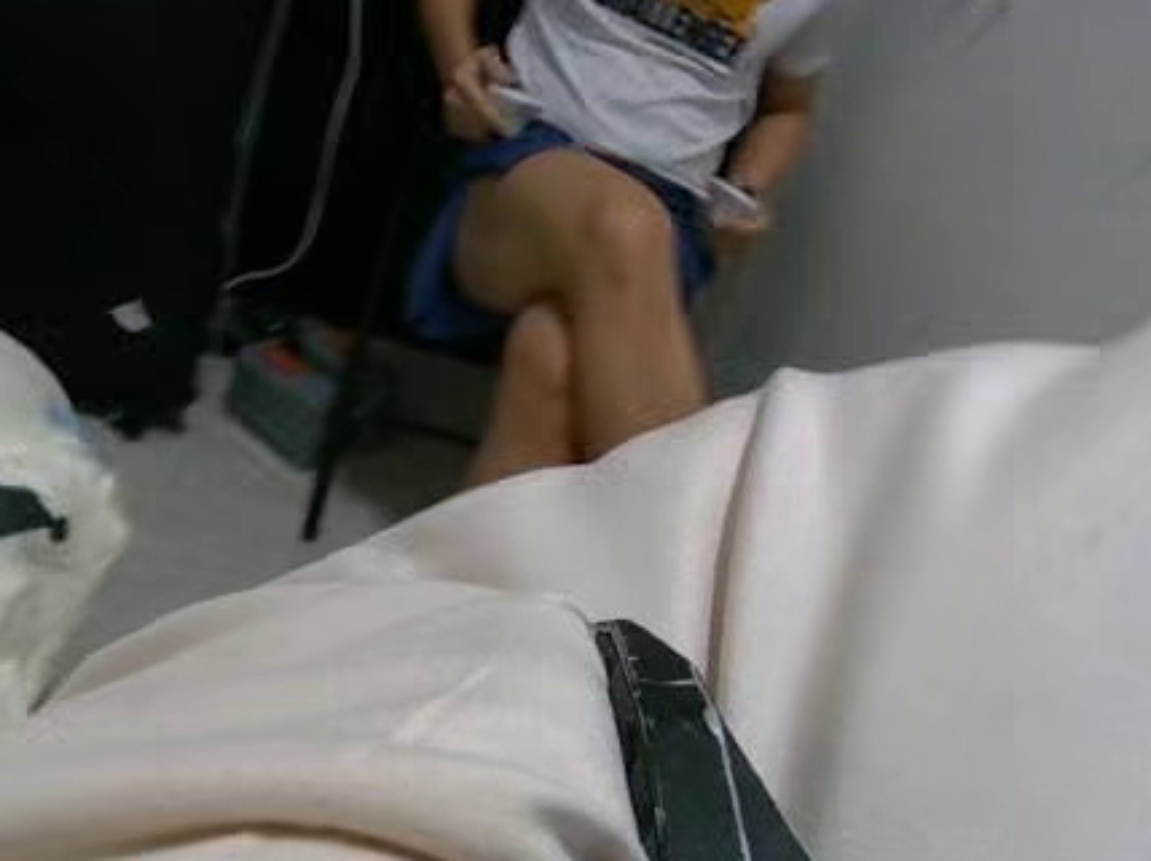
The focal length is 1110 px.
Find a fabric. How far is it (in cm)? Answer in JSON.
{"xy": [645, 52], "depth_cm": 121.1}
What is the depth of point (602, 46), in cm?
121.4
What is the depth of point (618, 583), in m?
0.131
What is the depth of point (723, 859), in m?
0.070
